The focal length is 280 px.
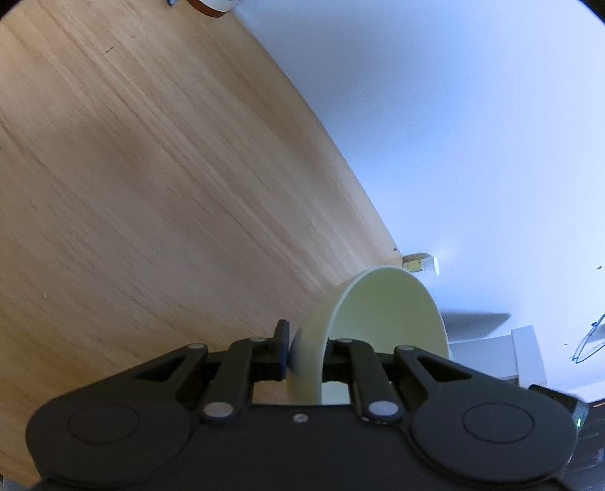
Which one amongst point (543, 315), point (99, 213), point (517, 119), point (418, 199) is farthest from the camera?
point (543, 315)

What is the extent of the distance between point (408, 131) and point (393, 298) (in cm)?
30.4

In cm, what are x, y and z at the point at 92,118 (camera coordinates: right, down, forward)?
(-15.7, -10.2, 14.4)

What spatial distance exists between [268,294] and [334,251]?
5.64 inches

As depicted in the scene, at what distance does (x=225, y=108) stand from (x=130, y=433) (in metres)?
0.295

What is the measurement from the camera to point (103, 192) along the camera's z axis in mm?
152

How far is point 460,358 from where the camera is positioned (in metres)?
0.661

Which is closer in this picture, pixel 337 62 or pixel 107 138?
pixel 107 138

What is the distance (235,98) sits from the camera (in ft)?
0.893

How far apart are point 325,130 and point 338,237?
0.184 metres

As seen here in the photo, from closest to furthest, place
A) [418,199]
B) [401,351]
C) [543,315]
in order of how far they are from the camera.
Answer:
[401,351] < [418,199] < [543,315]

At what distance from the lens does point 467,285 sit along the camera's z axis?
641 millimetres

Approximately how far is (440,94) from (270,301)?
350 millimetres

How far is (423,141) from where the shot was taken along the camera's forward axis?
385mm

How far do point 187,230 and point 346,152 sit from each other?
1.077 ft

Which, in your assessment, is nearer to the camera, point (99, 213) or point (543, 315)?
point (99, 213)

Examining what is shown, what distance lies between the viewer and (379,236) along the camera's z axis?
1.756ft

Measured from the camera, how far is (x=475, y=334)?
2.653 feet

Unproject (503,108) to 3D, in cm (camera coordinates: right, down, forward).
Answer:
(29.2, -22.0, 30.0)

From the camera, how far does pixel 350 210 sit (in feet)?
1.471

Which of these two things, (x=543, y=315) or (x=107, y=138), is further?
(x=543, y=315)

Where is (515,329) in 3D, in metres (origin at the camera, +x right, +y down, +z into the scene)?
(0.607, 0.209, 0.637)

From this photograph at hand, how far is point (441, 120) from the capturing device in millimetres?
348
